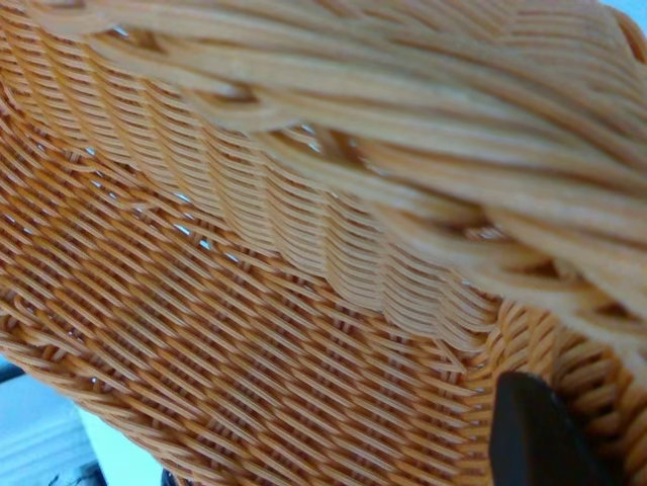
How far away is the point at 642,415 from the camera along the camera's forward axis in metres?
0.082
